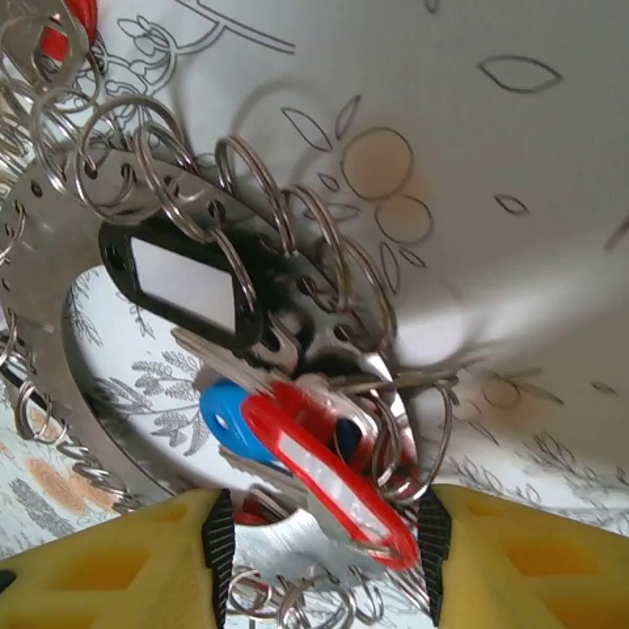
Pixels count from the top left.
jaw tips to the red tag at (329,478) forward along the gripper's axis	0.4 inches.
